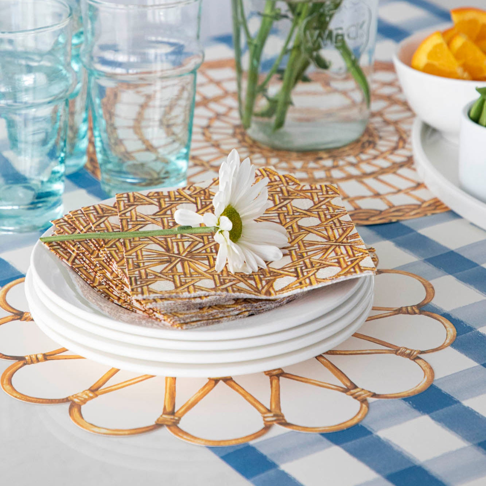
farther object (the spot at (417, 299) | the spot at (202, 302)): the spot at (417, 299)
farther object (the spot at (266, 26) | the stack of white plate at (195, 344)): the spot at (266, 26)
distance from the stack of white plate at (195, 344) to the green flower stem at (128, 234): 3.1 in
